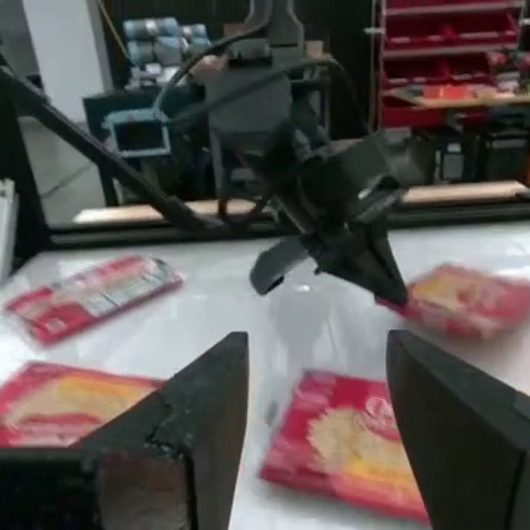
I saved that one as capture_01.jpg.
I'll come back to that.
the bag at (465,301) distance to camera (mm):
436
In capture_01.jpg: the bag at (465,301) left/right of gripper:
right
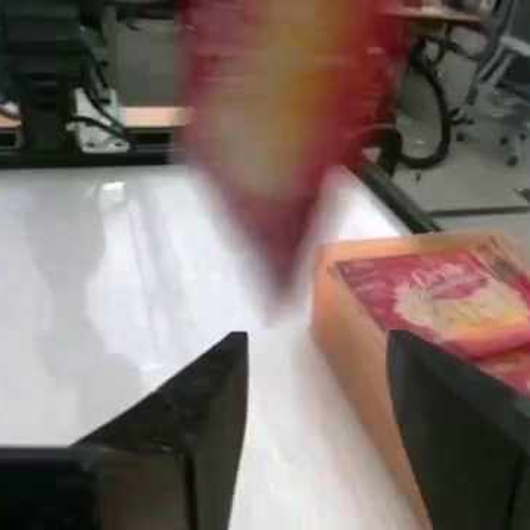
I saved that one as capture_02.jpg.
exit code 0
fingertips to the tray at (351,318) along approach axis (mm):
180
